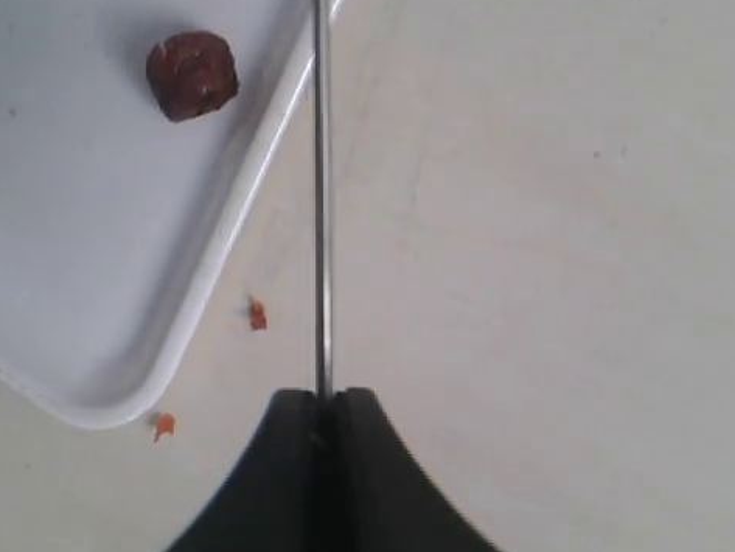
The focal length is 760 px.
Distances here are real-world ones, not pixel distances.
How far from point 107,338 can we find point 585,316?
143 mm

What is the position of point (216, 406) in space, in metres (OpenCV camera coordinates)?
(-0.046, 0.040, 0.235)

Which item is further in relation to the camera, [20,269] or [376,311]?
[20,269]

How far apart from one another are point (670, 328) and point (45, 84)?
19.6 centimetres

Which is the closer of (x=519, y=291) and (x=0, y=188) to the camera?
(x=519, y=291)

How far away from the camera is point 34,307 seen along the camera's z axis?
24.6 cm

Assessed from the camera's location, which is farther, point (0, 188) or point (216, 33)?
point (0, 188)

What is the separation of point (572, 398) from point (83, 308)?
150 mm

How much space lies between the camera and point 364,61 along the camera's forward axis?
0.692 feet

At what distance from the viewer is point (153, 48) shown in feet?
0.682

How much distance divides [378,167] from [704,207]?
0.083m

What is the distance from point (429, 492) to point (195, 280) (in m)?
0.147

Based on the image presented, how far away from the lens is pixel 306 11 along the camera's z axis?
209mm

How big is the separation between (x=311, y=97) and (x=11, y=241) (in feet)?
0.368

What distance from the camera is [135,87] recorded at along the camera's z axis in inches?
8.96

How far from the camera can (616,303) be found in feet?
0.663

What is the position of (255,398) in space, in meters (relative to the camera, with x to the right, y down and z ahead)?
(-0.034, 0.037, 0.231)

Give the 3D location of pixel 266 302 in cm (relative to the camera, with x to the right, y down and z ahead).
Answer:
(-3.0, 0.8, 22.7)

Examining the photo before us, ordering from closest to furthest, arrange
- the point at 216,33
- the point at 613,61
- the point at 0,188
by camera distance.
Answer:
the point at 613,61 → the point at 216,33 → the point at 0,188

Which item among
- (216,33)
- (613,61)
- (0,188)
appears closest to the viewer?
(613,61)

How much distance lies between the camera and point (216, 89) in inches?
8.17

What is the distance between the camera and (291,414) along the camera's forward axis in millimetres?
106

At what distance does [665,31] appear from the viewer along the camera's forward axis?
0.628 ft
